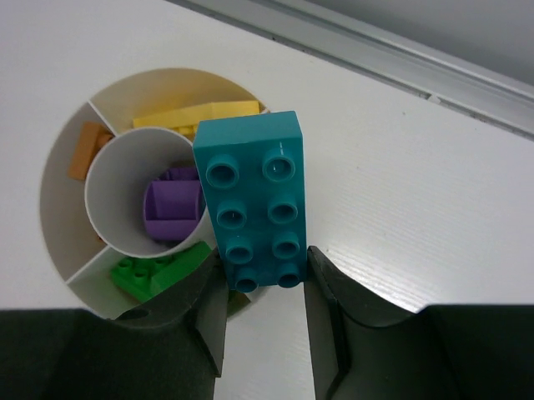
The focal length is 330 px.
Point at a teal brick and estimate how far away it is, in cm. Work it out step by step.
Location: (250, 196)
Endpoints: (207, 209), (304, 197)
Size in the image = √((304 − 207)² + (209 − 197)²) = 98 px
True size ≈ 3.1 cm
Distance from the camera = focal length × true size / size in the image = 330 × 3.1 / 98 = 10.4 cm
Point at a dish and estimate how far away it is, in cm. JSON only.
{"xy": [52, 193], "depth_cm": 18.8}
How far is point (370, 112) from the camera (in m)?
0.271
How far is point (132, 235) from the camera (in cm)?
17.1
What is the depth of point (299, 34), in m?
0.293
